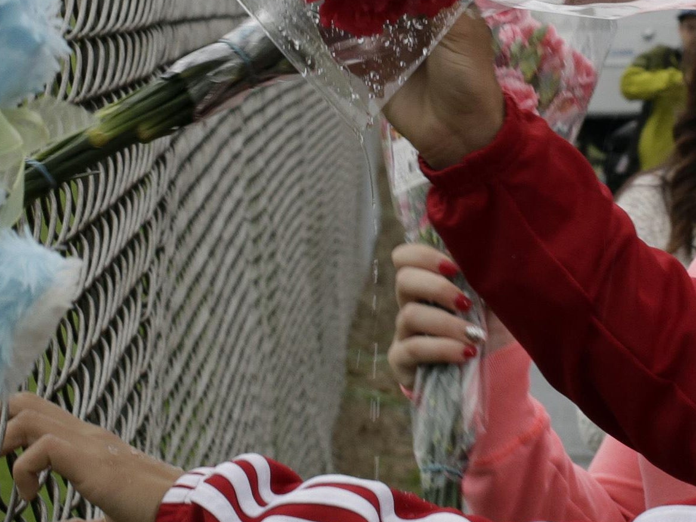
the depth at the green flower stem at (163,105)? About 133.5cm.
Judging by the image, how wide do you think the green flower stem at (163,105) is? About 3.1cm.
